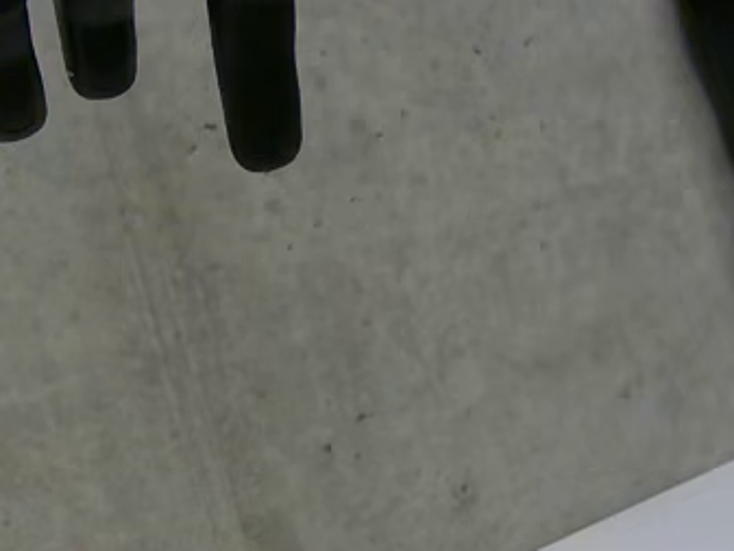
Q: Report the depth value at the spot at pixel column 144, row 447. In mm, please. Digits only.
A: 619
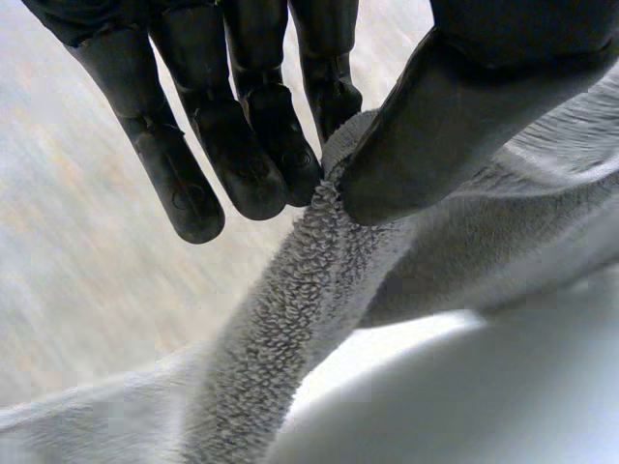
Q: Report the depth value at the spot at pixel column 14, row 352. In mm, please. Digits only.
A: 517
